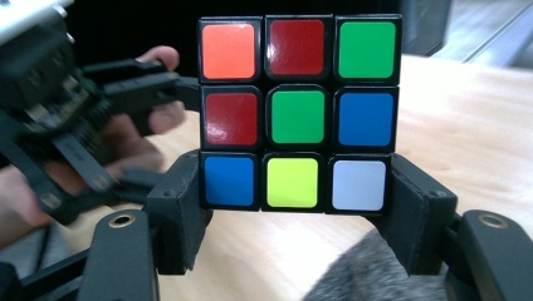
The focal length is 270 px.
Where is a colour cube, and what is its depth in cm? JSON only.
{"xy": [301, 72], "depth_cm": 7.6}
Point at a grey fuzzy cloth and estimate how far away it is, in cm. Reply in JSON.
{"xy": [365, 276], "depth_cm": 16.4}
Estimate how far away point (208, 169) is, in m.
0.08
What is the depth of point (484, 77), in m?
0.40
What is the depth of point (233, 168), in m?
0.08
